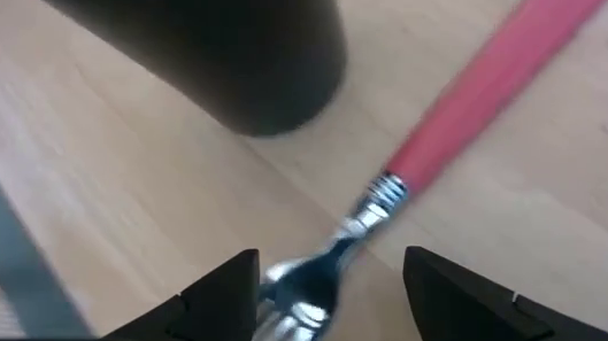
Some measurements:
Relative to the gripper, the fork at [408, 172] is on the right.
